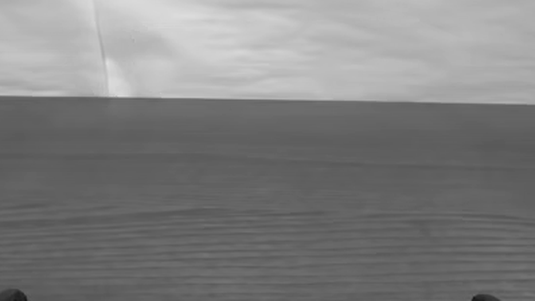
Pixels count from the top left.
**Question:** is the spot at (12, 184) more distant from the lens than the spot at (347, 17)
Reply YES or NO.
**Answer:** NO

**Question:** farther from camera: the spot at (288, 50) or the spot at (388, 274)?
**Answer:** the spot at (288, 50)

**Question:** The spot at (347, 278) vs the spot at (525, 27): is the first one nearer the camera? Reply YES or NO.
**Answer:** YES

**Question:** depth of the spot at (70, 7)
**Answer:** 0.592m

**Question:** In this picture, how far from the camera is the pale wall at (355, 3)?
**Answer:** 0.594m

